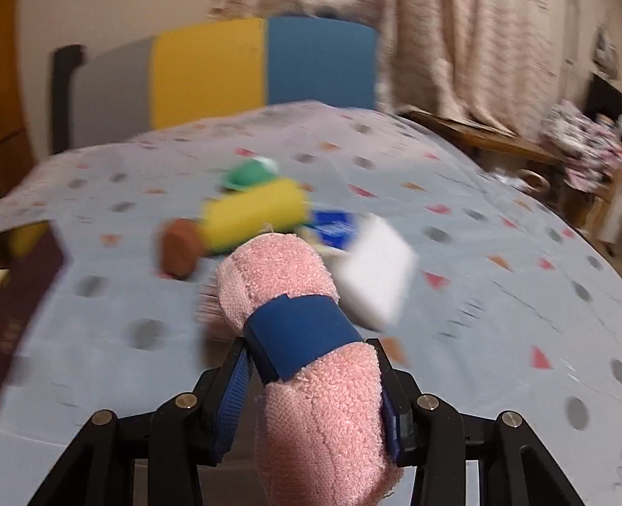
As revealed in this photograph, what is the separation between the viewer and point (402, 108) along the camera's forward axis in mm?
1052

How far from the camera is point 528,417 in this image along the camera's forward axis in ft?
0.470

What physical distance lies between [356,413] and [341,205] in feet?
1.032

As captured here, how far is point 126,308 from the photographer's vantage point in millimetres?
215

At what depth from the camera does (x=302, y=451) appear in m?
0.068

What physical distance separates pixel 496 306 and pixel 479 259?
74mm

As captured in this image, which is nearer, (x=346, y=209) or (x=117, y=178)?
(x=346, y=209)

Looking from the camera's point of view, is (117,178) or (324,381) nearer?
(324,381)

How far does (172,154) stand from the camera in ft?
1.835

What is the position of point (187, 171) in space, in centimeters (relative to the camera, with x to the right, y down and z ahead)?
(-22.3, -14.9, 48.7)

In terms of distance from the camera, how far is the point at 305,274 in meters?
0.121

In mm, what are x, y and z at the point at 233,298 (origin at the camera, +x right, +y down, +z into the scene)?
(-32, 19, 117)

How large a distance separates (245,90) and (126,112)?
425 millimetres

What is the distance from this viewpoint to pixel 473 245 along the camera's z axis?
12.39 inches

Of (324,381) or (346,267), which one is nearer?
(324,381)

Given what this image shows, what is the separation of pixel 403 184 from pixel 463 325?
26.5 centimetres

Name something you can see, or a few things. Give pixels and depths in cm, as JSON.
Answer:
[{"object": "desk", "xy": [523, 316], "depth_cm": 22.6}]

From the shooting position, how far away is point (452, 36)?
0.775 meters
